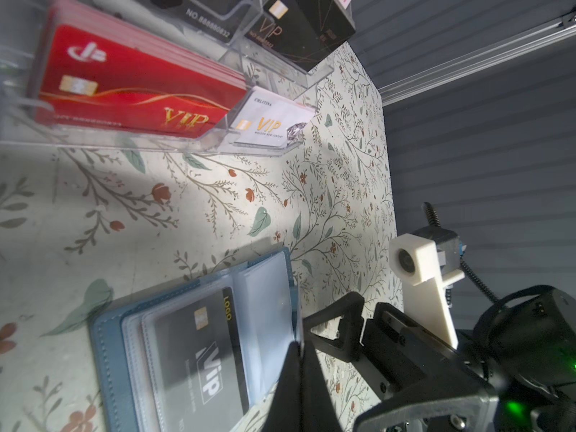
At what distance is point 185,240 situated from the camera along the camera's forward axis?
0.17 meters

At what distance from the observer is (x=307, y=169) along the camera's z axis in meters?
0.31

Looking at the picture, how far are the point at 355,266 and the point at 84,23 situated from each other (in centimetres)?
38.8

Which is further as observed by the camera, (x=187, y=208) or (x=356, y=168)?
(x=356, y=168)

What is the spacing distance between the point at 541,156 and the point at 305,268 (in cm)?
65.8

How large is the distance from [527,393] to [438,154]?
0.60 m

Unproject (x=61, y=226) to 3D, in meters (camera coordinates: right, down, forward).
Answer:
(-0.104, 0.005, 0.117)

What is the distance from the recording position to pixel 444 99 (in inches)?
25.92

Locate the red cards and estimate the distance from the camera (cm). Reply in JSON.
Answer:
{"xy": [133, 85], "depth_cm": 11.3}

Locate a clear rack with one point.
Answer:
(13,123)

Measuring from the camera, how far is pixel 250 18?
0.14 metres

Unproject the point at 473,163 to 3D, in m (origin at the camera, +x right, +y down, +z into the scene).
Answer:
(0.491, -0.129, 0.615)

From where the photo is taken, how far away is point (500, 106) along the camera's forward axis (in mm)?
585

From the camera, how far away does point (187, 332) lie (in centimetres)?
14.7

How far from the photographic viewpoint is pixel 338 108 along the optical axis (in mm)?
419

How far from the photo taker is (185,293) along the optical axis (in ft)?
0.49

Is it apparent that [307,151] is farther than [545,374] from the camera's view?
Yes

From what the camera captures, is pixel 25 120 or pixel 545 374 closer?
pixel 25 120

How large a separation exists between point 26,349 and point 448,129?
82.5cm
